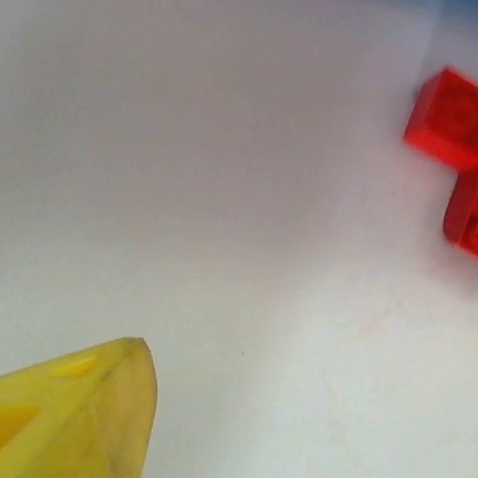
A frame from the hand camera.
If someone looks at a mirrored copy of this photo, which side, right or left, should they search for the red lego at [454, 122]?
left
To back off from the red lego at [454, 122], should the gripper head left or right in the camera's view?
left
